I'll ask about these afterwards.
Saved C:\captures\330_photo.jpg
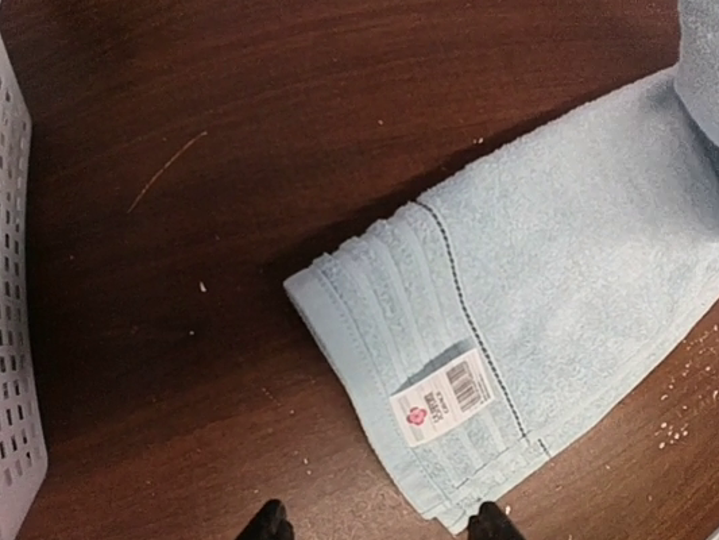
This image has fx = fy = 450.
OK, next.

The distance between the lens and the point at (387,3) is 237 mm.
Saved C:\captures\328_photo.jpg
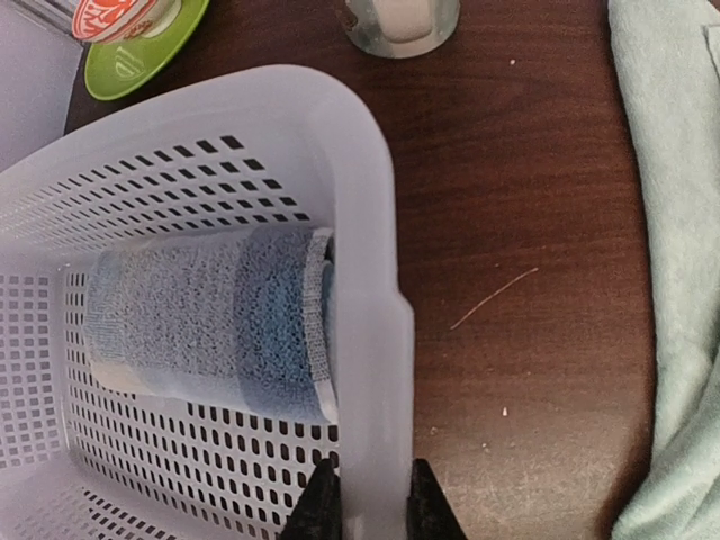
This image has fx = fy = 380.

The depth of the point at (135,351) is 153 mm.
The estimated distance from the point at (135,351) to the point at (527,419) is 200 mm.
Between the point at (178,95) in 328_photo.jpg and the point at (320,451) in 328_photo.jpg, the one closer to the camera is the point at (178,95) in 328_photo.jpg.
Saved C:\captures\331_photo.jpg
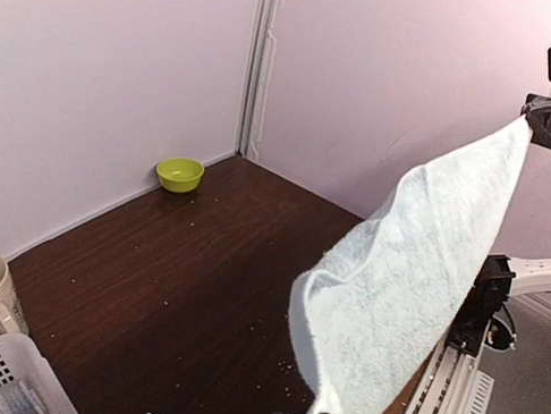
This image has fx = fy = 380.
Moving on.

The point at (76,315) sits 550 mm from the camera.
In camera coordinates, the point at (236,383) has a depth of 508 mm.
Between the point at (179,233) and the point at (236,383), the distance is 357 mm.
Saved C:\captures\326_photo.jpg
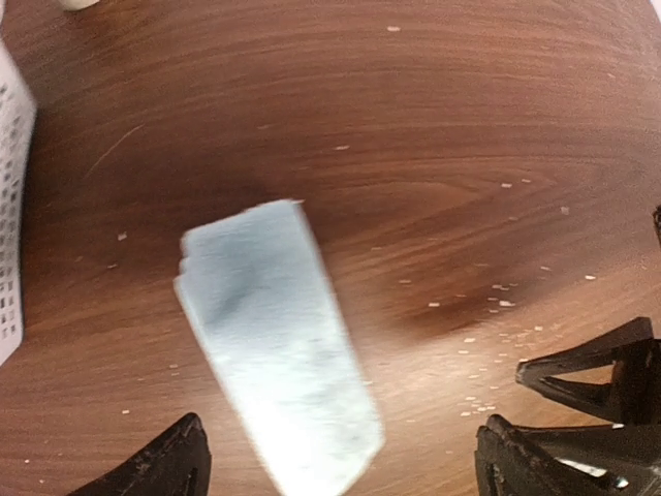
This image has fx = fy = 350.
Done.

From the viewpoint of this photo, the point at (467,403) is 243 mm away.
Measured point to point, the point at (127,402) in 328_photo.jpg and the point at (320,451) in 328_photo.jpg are 152 mm apart.
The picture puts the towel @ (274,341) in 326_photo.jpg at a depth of 167 mm.
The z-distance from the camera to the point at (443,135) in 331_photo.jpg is 794 mm.
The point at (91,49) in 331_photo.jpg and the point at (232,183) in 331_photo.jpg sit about 480 mm from each other.
